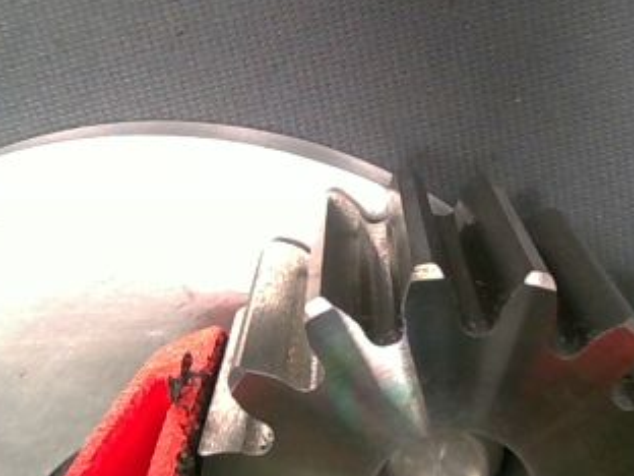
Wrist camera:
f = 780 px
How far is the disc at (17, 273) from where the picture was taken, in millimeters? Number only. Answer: 105
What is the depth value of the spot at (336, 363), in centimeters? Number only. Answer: 7.3
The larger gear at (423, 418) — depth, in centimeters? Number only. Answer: 7.5
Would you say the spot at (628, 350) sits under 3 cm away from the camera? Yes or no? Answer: No.
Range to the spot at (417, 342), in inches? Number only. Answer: 2.8
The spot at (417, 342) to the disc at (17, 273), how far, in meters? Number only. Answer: 0.059
